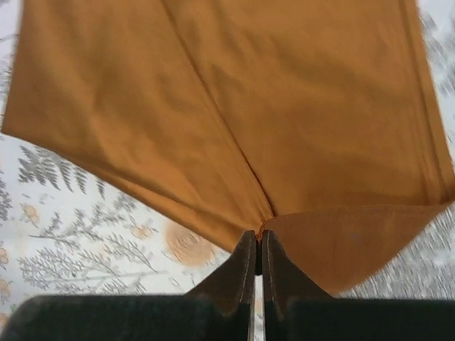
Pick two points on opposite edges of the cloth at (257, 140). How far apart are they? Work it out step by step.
Physical span ≈ 31.3 cm
Opposite edges: (28, 140), (444, 140)
Apparent span = 444 − 28 = 416 px
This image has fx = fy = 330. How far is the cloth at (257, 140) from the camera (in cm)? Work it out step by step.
Distance = focal length × physical span ÷ apparent span = 330 × 31.3 ÷ 416 = 24.8 cm
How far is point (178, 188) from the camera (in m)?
0.249
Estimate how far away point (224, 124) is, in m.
0.238
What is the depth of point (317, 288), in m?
0.084
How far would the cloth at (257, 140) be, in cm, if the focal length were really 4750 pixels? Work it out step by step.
Distance = focal length × physical span ÷ apparent span = 4750 × 31.3 ÷ 416 = 357.4 cm
